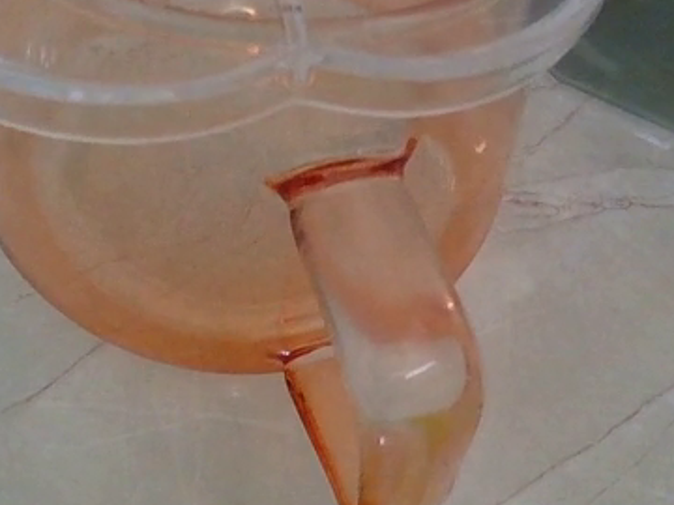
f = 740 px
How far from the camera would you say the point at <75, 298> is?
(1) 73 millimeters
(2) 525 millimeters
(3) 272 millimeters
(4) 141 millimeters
(4) 141 millimeters

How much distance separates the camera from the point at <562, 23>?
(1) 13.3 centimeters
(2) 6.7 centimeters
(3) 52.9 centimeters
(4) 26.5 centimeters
(1) 13.3 centimeters

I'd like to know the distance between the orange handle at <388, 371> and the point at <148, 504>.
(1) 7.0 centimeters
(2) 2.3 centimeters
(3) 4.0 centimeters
(1) 7.0 centimeters

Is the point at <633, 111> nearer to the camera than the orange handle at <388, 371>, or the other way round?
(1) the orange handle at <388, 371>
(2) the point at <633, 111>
(1) the orange handle at <388, 371>

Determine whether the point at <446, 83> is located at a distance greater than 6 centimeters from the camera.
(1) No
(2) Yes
(2) Yes

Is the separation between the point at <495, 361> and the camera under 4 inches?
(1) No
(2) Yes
(1) No

